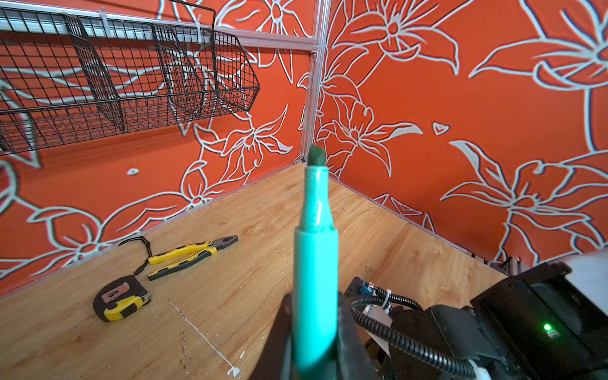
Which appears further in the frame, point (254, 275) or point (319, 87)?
point (319, 87)

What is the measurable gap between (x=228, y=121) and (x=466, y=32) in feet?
2.027

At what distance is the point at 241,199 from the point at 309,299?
1.992ft

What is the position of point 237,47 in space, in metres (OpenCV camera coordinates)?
(-0.173, -0.307, 0.517)

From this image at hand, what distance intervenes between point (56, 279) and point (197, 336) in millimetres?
298

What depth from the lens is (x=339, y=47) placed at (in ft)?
2.255

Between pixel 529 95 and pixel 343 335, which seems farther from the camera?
pixel 529 95

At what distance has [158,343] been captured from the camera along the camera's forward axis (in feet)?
1.108

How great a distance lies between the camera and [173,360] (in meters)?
0.324

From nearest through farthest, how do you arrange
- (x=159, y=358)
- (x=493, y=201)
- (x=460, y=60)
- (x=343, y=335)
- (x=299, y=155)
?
1. (x=343, y=335)
2. (x=159, y=358)
3. (x=460, y=60)
4. (x=493, y=201)
5. (x=299, y=155)

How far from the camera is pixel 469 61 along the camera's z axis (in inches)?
19.81

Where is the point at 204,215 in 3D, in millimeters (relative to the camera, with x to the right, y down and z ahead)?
(-282, 81, 571)

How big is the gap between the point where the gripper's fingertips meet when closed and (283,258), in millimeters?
417

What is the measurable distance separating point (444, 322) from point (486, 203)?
54.5 centimetres

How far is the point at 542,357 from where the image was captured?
16.7 centimetres

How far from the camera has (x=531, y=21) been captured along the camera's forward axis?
42.4 centimetres

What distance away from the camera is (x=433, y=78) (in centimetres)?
55.8

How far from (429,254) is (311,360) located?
58.9cm

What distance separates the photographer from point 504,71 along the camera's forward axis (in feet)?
1.544

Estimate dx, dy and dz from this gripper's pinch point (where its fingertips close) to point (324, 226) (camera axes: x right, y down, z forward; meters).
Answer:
(0.006, -0.038, -0.026)

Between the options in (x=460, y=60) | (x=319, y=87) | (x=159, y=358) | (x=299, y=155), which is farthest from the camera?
(x=299, y=155)

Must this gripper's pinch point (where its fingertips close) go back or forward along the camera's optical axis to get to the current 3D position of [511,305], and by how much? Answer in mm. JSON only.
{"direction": "forward", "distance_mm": 102}

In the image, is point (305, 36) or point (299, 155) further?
point (299, 155)

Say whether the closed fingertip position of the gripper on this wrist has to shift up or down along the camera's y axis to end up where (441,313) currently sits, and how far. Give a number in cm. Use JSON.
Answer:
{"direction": "down", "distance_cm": 5.6}

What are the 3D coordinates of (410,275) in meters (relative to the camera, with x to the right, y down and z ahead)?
(0.237, 0.201, 0.496)

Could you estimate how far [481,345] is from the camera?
0.168m

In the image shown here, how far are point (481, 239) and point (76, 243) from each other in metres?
0.993
